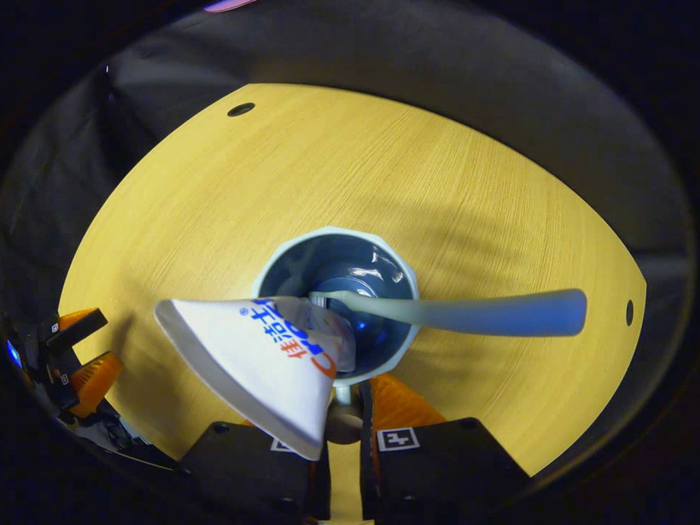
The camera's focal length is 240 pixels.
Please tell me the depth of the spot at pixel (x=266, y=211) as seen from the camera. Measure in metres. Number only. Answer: 0.229
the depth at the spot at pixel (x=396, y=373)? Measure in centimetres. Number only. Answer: 18.1
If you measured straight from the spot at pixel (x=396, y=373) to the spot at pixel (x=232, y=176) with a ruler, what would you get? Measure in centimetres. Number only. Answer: 30.3
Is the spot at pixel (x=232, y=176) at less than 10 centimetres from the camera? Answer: no
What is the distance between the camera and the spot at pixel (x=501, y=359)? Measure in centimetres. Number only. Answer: 17.8
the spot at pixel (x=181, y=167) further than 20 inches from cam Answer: no
